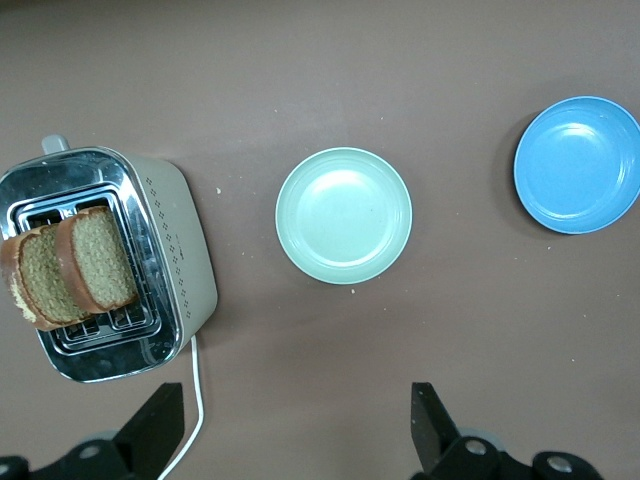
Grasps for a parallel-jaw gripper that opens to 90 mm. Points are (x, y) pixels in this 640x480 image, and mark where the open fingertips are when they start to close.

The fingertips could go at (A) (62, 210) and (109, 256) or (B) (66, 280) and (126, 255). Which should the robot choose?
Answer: B

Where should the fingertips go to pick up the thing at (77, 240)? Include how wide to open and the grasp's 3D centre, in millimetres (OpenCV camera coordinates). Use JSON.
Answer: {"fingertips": [[53, 237], [132, 266]], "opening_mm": 83, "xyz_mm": [-235, 8, 393]}

